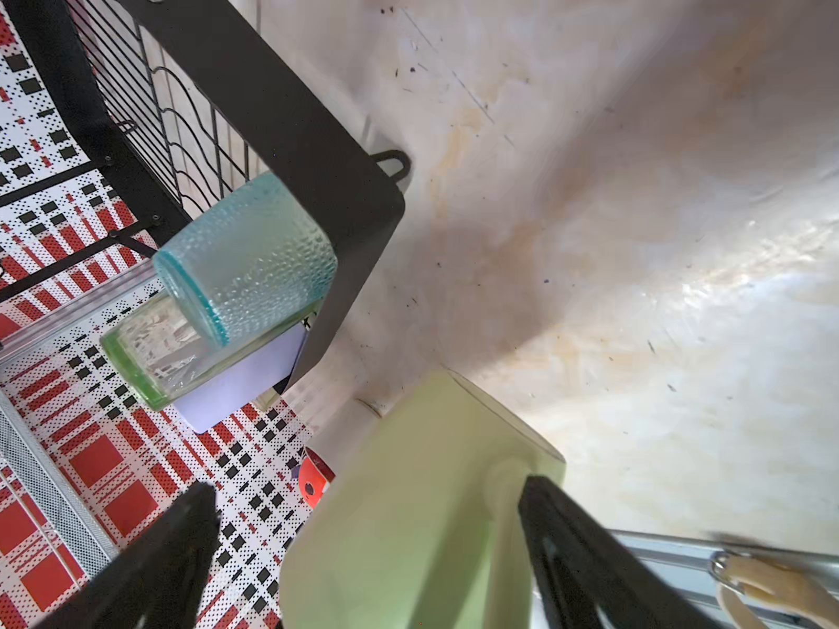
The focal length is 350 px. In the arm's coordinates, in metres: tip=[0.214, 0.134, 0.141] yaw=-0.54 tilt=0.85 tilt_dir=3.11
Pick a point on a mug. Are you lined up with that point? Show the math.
Mug: at (404, 518)
Going straight down, the gripper lands at: (571, 261)
Error right in the image ≈ 0.006 m (measured in the arm's xy plane; from this camera angle, the point appears left of the landing spot)
Error up in the image ≈ -0.029 m
Image right, in the arm's axes = (cos(yaw), sin(yaw)) = (cos(-0.54), sin(-0.54)) = (0.858, -0.514)
Image up, in the arm's axes = (-sin(yaw), cos(yaw)) = (0.514, 0.858)
Move = error right × image right + error up × image up = 0.006 × (0.858, -0.514) + (-0.029) × (0.514, 0.858) = (-0.010, -0.028) m
Target = tip + move = (0.214, 0.134) + (-0.010, -0.028) = (0.204, 0.106) m
Length of the move = √((-0.010)² + (-0.028)²) = 0.030 m
Lined up (within 0.02 m)? 0.030 ≥ 0.02, so no
